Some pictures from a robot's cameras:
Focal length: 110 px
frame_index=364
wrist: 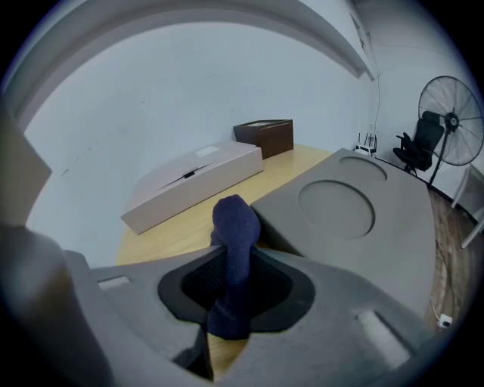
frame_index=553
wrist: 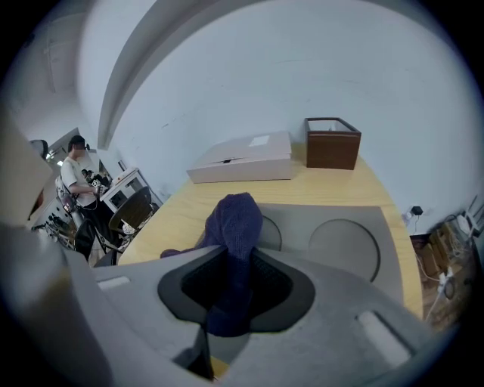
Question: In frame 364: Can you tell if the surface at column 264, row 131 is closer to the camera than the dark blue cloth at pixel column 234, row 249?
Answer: No.

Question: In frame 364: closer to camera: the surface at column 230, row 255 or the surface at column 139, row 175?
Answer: The surface at column 230, row 255.

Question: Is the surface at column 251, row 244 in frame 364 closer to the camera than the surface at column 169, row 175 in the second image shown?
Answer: Yes.

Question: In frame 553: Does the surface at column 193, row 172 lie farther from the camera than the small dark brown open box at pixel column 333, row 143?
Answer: Yes.

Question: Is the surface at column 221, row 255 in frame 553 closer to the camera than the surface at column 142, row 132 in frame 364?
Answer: Yes.

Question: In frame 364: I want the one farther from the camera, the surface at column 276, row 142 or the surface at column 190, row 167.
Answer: The surface at column 276, row 142.

